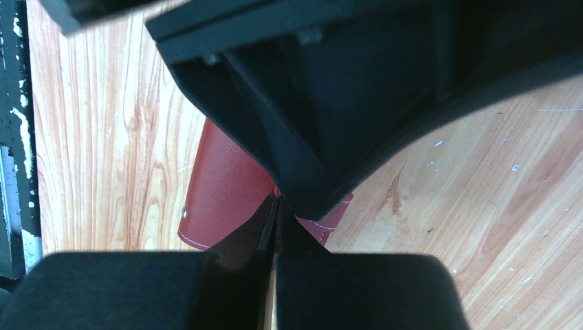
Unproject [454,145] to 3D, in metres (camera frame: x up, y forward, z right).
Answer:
(0.009, 0.144, 0.081)

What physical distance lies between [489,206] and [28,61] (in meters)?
0.252

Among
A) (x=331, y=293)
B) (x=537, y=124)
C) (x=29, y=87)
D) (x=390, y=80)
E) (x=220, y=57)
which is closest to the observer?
(x=331, y=293)

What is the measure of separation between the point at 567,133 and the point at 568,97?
17mm

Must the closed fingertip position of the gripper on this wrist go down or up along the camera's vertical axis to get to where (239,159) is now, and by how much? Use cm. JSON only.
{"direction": "up", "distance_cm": 2.1}

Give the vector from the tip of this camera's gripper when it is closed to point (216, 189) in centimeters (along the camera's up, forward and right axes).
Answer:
(0.6, 0.2, -3.1)

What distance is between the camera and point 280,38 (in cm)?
6.7

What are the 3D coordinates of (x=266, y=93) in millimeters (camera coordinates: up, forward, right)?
(16, 69, -5)

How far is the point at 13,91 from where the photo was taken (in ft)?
0.522

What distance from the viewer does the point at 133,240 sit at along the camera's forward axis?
7.55 inches

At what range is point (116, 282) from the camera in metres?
0.031

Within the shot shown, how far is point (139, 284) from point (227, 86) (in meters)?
0.063

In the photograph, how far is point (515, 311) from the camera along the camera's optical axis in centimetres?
18.1

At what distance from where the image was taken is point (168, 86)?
148 millimetres

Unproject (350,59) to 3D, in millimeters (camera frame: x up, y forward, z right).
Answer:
(21, 60, 13)

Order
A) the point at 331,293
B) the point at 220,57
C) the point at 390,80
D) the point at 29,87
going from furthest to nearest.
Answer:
the point at 29,87 > the point at 220,57 > the point at 390,80 > the point at 331,293

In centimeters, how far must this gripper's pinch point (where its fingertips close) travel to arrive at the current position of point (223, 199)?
2.8

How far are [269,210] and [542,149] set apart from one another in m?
0.133

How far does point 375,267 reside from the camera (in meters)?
0.032

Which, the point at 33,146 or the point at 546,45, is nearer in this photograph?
the point at 546,45

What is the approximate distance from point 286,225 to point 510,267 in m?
0.149

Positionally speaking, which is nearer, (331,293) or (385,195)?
(331,293)

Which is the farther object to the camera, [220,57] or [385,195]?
[385,195]

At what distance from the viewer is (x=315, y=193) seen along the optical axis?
10.0 cm

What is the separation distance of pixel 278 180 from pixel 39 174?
16.5 centimetres

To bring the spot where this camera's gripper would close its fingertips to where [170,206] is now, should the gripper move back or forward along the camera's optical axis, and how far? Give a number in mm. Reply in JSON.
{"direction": "forward", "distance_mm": 28}

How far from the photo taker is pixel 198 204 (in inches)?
6.10
